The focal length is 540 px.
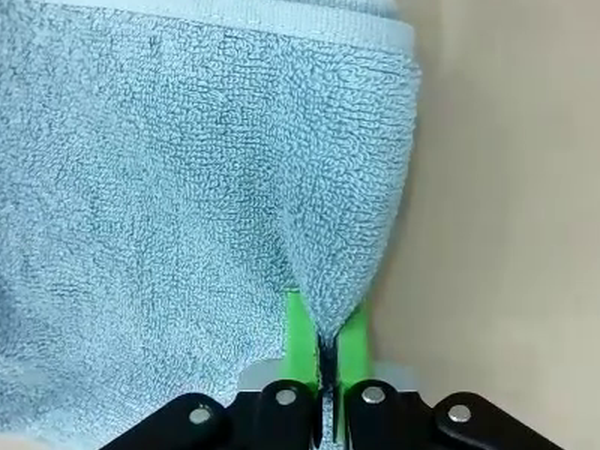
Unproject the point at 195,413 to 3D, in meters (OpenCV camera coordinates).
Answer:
(-0.020, 0.037, 0.100)

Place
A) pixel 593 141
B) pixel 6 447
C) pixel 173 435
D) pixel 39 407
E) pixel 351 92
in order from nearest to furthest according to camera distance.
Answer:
pixel 173 435
pixel 351 92
pixel 593 141
pixel 39 407
pixel 6 447

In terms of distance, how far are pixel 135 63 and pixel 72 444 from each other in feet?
0.432

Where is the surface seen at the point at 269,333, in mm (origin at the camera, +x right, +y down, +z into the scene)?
(-9, 31, 150)

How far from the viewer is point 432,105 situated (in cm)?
14.7

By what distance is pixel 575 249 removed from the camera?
15.4 centimetres

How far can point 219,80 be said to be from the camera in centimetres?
12.8

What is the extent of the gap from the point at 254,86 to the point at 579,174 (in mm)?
97

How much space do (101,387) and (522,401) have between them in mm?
144

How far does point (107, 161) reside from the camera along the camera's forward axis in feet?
0.469

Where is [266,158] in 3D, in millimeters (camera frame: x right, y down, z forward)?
(-8, -16, 131)

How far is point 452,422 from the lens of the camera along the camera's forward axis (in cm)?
9.6

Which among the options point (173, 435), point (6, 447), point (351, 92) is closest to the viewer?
point (173, 435)

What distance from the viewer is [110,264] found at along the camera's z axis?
0.499 ft

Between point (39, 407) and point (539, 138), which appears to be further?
point (39, 407)

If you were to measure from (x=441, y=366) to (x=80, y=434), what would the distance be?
12.7 cm

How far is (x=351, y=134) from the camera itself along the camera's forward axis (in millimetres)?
120

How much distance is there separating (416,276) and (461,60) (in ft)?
0.221

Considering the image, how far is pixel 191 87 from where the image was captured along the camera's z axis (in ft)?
0.431

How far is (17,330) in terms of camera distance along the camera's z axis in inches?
6.29

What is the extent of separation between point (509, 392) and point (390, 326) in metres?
0.051

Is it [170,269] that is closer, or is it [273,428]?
[273,428]
